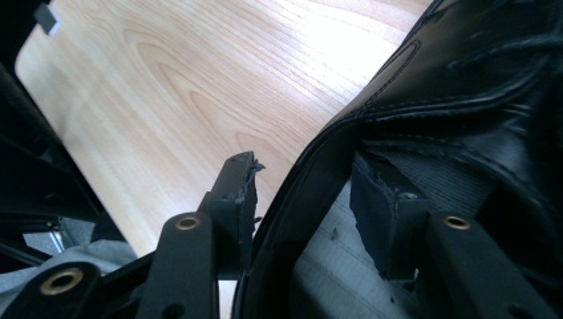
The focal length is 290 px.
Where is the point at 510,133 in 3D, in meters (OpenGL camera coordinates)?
(0.053, 0.006, -0.066)

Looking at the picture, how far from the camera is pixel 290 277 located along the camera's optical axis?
0.154m

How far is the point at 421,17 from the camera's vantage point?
0.561ft

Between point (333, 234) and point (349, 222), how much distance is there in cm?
1.1

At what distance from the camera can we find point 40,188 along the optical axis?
0.352 metres

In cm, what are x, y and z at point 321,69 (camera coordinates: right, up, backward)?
(2.8, 6.0, -19.5)

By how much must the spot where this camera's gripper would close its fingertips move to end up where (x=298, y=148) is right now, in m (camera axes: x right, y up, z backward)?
(0.003, 0.014, -0.080)

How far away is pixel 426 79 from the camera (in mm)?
72

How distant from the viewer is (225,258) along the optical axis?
3.09 inches

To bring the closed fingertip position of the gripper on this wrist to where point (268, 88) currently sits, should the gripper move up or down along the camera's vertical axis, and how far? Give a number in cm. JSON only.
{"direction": "up", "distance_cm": 5.8}

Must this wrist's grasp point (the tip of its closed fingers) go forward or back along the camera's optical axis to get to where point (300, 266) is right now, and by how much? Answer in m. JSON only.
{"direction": "forward", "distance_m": 0.042}

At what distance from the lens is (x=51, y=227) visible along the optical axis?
1.230 m

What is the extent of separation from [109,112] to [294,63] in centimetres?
18.5

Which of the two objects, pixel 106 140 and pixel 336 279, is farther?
pixel 106 140

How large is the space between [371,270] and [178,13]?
0.257m

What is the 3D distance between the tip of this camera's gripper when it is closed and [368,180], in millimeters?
30

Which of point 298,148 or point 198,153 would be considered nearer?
point 298,148

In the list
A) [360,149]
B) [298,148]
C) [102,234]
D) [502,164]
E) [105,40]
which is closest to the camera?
[502,164]

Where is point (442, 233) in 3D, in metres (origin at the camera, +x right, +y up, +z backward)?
(0.037, -0.017, -0.065)

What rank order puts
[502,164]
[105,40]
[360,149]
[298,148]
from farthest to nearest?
[105,40] → [298,148] → [360,149] → [502,164]

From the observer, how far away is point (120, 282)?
6.4cm

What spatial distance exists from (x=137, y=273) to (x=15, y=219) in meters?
1.489

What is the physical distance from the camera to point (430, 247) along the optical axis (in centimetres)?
6.7

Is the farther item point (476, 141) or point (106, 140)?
point (106, 140)

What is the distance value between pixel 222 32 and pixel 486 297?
0.238 m

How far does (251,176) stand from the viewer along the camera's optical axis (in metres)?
0.094

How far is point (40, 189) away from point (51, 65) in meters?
0.151
